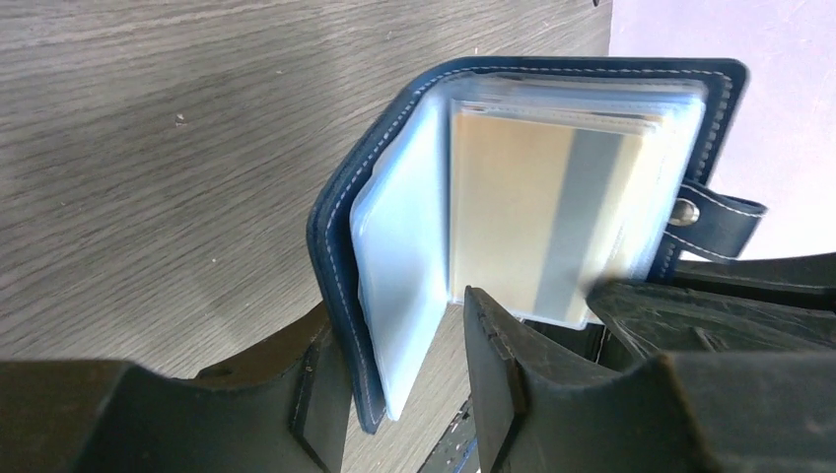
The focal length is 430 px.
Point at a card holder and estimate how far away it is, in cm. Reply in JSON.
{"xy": [515, 181], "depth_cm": 13.0}
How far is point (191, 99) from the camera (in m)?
0.144
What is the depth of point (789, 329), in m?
0.134
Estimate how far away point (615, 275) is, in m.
0.147
